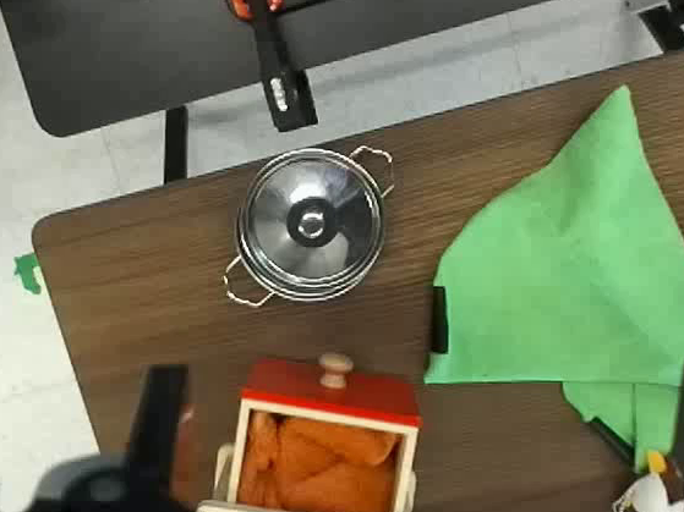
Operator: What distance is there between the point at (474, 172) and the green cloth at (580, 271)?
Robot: approx. 9.8 cm
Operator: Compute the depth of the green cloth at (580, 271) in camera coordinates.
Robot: approx. 59.7 cm
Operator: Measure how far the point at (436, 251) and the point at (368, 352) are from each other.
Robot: approx. 8.9 cm
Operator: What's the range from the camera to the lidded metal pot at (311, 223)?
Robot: approx. 61.8 cm
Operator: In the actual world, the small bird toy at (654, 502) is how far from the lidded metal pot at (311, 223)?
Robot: approx. 29.5 cm
